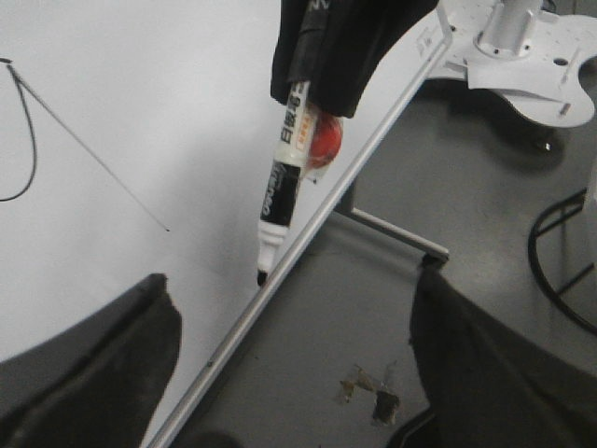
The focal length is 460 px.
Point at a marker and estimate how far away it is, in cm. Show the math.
Position in the image: (291, 156)
Endpoints: (259, 285), (309, 83)
Apparent span = sqrt((309 - 259)^2 + (285 - 83)^2) = 208 px
Physical span ≈ 9.0 cm
Distance from the camera = focal length * physical span / apparent span = 460 * 9.0 / 208 = 19.9 cm
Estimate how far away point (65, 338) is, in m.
0.08
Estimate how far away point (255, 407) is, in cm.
111.3
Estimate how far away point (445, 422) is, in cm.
9.6
